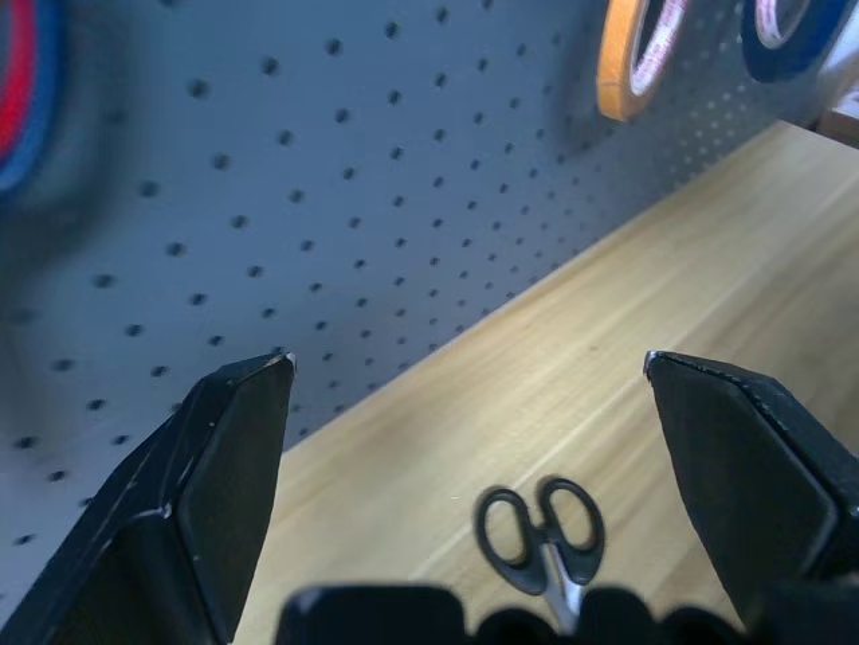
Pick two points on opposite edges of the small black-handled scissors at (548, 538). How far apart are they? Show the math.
Actual span ≈ 6.2 cm
Endpoints: (494, 489), (592, 578)
Apparent span = √((592 - 494)² + (578 - 489)²) = 132 px
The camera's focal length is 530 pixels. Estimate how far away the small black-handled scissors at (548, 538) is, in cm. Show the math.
Depth = focal length × actual span / apparent span = 530 × 6.2 / 132 = 24.9 cm
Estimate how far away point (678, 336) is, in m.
0.355
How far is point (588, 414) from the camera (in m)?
0.314
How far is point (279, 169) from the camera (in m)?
0.192
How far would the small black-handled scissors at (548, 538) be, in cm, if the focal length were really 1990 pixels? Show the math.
Depth = focal length × actual span / apparent span = 1990 × 6.2 / 132 = 93.5 cm
